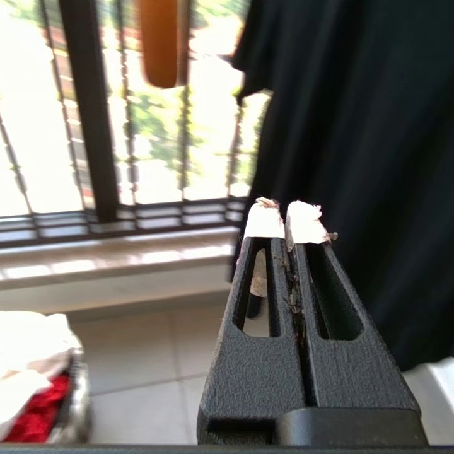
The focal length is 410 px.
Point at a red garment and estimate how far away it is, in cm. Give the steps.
Position in the image: (32, 427)
Edges: (27, 403), (54, 419)
Size in the image = √((54 − 27)² + (419 − 403)²) = 31 px
True size ≈ 6.4 cm
Depth = focal length × true size ÷ size in the image = 410 × 6.4 ÷ 31 = 84.6 cm
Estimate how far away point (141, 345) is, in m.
1.334
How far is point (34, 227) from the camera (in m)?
1.134
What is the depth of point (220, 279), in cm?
132.7
